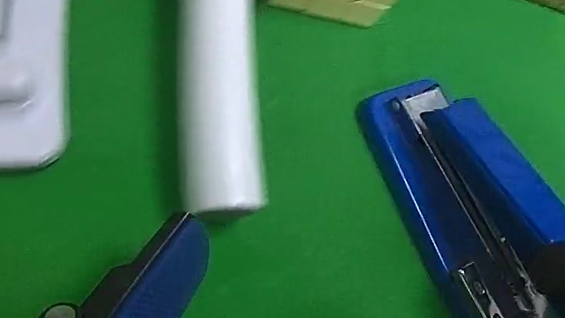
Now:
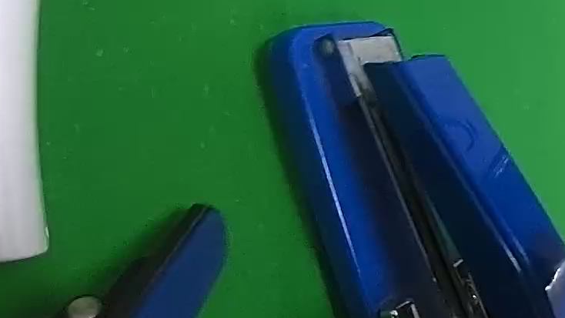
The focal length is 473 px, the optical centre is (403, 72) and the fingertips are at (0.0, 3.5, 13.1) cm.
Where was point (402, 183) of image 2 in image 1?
[458, 190]
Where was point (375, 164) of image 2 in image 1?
[438, 178]
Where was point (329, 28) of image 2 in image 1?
[397, 90]
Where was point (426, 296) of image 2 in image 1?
[483, 260]
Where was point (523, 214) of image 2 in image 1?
[547, 213]
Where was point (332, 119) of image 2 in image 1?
[405, 150]
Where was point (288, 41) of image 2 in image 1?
[371, 101]
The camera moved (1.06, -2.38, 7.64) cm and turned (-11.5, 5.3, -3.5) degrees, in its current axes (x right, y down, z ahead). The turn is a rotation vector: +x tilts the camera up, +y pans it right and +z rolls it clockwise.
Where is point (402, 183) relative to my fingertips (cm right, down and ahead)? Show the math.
Same point in image 1: (458, 190)
Lens distortion: small
With the camera's turn undone = (458, 190) rotated by (11.5, -5.3, 3.5) degrees = (409, 94)
Disparity in y = 94 − 183 = -89 px
Pixels from centre = 94 − 72 = 22 px
Depth = (focal length × move down − pixels from centre × move ahead) / disparity = (473 × (-2.38) − 22 × 7.64) / (-89) = (-1125.74 − 168.08) / (-89) = -1293.82 / (-89) = 14.5 cm
Right of the camera = (x − centre x) × depth / focal length = (402 − 403) × 14.5 / 473 = 0.0 cm
Down from the camera = (y − centre y) × depth / focal length = (183 − 72) × 14.5 / 473 = 3.4 cm
From the fingertips = (right, down, depth) − fingertips = (0.0, 3.4, 14.5) − (0.0, 3.5, 13.1) = (0.0, -0.1, 1.4) cm
Would closing now pinch that exact spot? maybe
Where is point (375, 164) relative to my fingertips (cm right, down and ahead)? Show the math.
Same point in image 1: (438, 178)
Lens distortion: small
With the camera's turn undone = (438, 178) rotated by (11.5, -5.3, 3.5) degrees = (390, 82)
Disparity in y = 82 − 164 = -82 px
Pixels from centre = 82 − 72 = 10 px
Depth = (focal length × move down − pixels from centre × move ahead) / disparity = (473 × (-2.38) − 10 × 7.64) / (-82) = (-1125.74 − 76.4) / (-82) = -1202.14 / (-82) = 14.7 cm
Right of the camera = (x − centre x) × depth / focal length = (375 − 403) × 14.7 / 473 = -0.9 cm
Down from the camera = (y − centre y) × depth / focal length = (164 − 72) × 14.7 / 473 = 2.9 cm
From the fingertips = (right, down, depth) − fingertips = (-0.9, 2.9, 14.7) − (0.0, 3.5, 13.1) = (-0.9, -0.6, 1.6) cm
Would closing now pinch that exact spot? no
